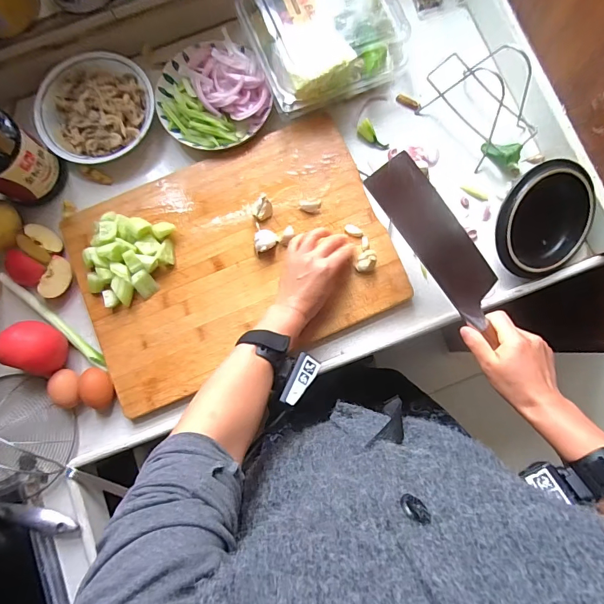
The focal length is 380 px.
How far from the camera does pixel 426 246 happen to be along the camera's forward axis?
0.438m

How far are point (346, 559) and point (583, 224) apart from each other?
551mm

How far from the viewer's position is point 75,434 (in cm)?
53.0

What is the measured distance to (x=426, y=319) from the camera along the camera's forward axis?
554mm

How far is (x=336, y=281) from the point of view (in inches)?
20.27

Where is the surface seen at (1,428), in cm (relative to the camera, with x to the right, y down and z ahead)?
(-39.3, 16.5, 49.4)

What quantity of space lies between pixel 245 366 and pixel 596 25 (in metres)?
0.564

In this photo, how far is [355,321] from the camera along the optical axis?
53.8 cm

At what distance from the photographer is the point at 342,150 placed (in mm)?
569

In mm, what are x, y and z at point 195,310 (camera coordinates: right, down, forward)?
(-152, 12, 542)

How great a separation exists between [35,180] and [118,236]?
13.5 cm

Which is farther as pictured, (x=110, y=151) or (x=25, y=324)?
(x=110, y=151)

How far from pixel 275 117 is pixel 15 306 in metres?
0.487

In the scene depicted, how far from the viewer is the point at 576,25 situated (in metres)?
0.464

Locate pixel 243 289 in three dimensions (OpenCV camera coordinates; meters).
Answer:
(-0.084, -0.018, 0.540)

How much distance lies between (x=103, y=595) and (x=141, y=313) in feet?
1.256

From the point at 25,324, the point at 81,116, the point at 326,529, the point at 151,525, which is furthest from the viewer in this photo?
the point at 81,116

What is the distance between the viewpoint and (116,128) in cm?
55.1

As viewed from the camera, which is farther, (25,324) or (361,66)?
(361,66)

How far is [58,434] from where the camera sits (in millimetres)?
527

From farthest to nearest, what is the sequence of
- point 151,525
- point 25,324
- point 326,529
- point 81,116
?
point 81,116
point 25,324
point 151,525
point 326,529

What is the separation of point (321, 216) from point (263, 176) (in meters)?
0.105
